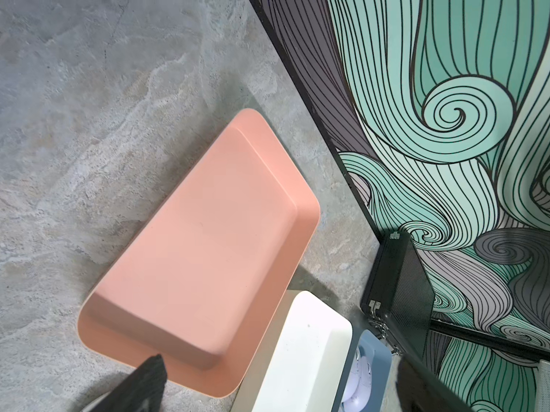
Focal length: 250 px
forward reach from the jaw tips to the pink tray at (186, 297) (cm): 15.2
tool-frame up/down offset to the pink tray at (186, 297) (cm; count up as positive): -10.9
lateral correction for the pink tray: left
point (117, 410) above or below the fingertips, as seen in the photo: below
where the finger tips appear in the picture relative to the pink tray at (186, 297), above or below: below
